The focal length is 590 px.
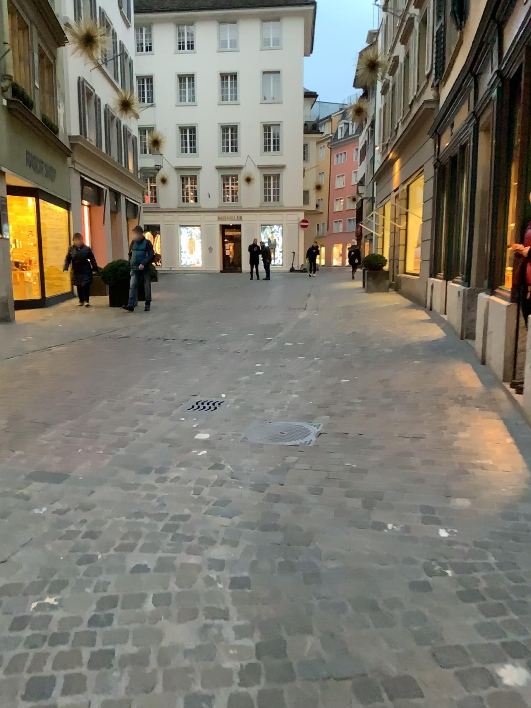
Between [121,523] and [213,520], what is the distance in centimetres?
42

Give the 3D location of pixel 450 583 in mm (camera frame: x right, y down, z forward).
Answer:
(682, 868, 2148)

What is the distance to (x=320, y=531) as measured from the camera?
259cm

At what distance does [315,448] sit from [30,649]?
2.09 m

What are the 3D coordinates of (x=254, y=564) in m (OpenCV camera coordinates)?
(-0.04, 0.86, 2.33)

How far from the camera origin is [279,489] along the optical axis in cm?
304

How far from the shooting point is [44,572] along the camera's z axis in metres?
2.32

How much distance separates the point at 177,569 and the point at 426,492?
133 centimetres

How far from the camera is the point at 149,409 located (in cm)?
452

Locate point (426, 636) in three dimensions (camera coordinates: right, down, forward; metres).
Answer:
(0.52, 0.92, 1.87)

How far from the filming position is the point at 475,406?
14.5ft

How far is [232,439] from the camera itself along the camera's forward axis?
12.6 ft

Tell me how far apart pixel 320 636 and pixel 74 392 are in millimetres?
3592

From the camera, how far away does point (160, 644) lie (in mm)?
1878

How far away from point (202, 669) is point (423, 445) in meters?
2.23

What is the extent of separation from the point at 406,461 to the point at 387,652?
5.39ft

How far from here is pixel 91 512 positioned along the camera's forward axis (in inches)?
111

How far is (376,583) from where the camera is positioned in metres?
2.17
